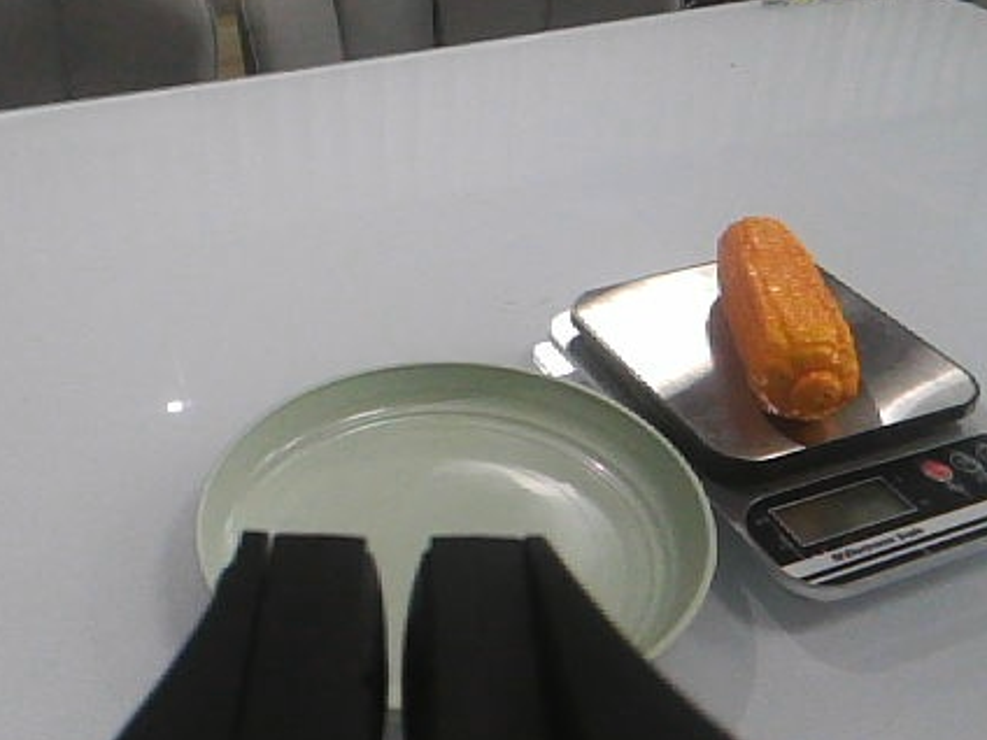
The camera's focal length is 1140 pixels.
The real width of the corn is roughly 44 mm.
